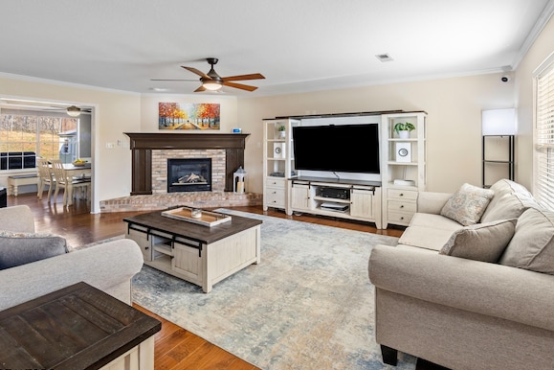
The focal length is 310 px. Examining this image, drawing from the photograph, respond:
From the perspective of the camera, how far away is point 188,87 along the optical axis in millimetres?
5768

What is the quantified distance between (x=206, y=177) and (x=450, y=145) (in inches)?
188

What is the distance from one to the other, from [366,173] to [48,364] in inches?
197

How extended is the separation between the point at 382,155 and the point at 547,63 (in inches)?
93.4

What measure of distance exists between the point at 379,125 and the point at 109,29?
386 centimetres

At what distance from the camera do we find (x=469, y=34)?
3.10m

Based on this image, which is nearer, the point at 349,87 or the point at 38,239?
the point at 38,239

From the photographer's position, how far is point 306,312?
7.71ft

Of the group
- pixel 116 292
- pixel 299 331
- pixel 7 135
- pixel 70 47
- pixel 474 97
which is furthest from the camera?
pixel 7 135

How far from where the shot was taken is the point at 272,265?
3.23 m

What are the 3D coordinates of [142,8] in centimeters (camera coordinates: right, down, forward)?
(-113, -147, 256)

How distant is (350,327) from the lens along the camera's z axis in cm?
215

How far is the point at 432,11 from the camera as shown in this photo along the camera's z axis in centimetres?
262

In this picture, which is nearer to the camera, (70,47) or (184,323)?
(184,323)

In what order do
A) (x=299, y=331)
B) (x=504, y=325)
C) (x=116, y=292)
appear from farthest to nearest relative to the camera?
1. (x=299, y=331)
2. (x=116, y=292)
3. (x=504, y=325)

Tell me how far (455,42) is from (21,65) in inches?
220

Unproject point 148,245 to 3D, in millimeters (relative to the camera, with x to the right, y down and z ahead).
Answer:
(-1308, 620, 3094)

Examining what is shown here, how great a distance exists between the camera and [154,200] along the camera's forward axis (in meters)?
6.21

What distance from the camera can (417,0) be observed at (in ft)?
7.99

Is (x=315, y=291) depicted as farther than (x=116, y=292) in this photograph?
Yes

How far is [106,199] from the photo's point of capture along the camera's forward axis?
6022mm

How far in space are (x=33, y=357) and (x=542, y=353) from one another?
77.3 inches

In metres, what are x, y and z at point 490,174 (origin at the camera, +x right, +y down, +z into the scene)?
(3.13, -0.15, 4.50)
